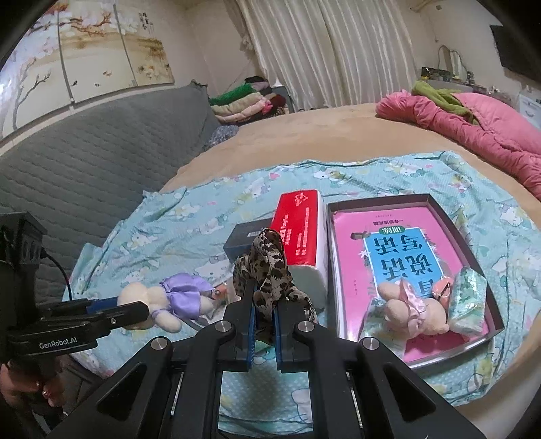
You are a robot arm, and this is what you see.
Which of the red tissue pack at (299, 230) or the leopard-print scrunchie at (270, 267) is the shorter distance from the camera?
the leopard-print scrunchie
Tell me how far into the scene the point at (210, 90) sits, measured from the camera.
220.6 cm
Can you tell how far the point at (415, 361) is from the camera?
15.3 cm
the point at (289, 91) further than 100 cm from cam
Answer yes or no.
yes
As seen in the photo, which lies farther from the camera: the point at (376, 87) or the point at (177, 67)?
the point at (376, 87)
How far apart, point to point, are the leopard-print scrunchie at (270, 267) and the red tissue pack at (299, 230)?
16.7 cm
